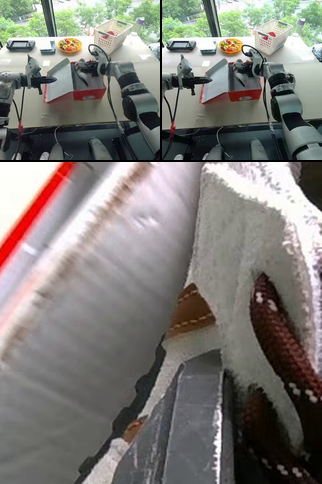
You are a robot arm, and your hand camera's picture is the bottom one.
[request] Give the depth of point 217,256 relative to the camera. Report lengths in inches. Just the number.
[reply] 3.5
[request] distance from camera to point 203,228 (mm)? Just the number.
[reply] 96
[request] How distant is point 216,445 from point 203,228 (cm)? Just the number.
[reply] 4.4
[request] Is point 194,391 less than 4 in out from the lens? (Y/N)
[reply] Y
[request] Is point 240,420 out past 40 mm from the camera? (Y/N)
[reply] Y
